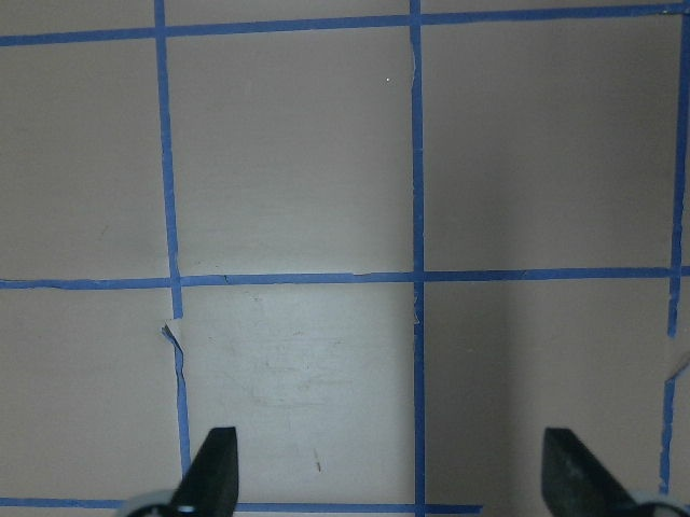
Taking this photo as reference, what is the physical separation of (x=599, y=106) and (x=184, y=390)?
1.598ft

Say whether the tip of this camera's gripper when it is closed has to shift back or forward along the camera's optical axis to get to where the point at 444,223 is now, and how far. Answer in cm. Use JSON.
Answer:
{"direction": "forward", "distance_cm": 31.6}

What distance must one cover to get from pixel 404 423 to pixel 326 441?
8.2 cm

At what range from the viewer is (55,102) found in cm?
48.3

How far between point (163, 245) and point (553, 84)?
401 millimetres

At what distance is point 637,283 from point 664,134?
0.141 m

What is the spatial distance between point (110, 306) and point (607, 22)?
0.546 metres

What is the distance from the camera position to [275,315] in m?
0.496

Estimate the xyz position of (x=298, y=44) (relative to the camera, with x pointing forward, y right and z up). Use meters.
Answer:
(0.465, -0.048, 0.199)

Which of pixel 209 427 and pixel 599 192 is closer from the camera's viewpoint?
pixel 599 192

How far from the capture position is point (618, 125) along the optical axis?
45.9 centimetres

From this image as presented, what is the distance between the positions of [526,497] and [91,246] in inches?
19.90

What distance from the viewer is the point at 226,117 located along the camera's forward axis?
1.562ft

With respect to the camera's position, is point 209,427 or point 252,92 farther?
point 209,427

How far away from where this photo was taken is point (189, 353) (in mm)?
505

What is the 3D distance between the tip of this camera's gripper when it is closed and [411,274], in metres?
0.330

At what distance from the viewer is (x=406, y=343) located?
1.613 feet

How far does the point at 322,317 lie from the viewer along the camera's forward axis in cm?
49.3

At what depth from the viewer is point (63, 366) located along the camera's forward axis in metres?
0.514

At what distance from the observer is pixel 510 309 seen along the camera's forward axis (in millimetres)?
483

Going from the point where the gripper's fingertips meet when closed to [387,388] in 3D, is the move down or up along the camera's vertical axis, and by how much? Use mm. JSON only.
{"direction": "down", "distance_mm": 72}

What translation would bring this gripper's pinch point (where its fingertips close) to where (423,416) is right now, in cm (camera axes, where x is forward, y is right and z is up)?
(33.9, 6.2, -10.1)

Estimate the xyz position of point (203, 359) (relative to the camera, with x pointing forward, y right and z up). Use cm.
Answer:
(50.5, -14.8, -10.3)

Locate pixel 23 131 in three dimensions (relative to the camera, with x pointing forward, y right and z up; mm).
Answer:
(488, -321, 124)
